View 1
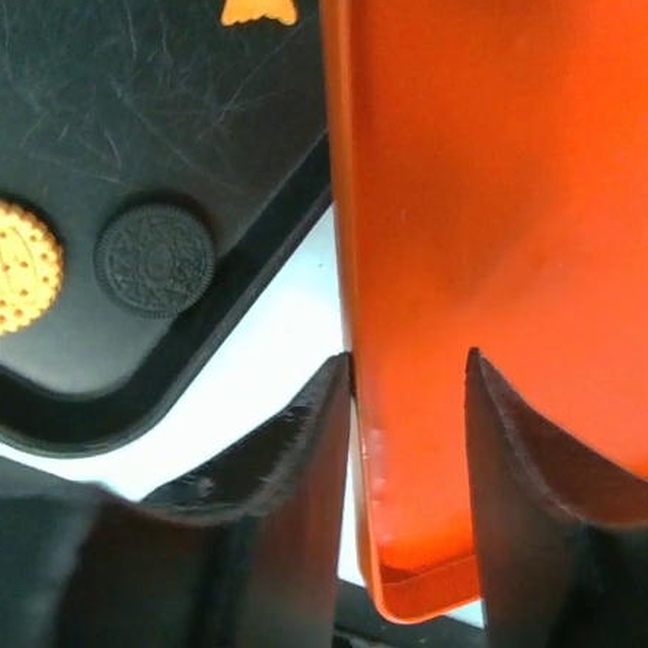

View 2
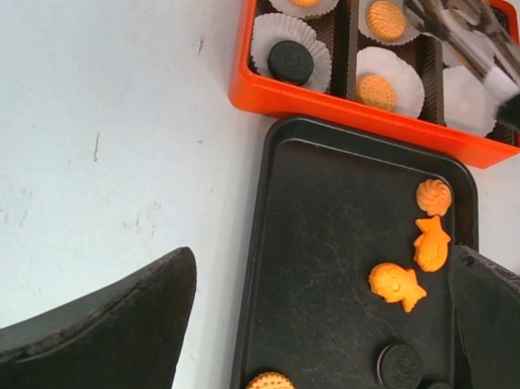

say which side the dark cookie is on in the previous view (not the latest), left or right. left
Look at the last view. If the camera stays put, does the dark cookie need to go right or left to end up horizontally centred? left
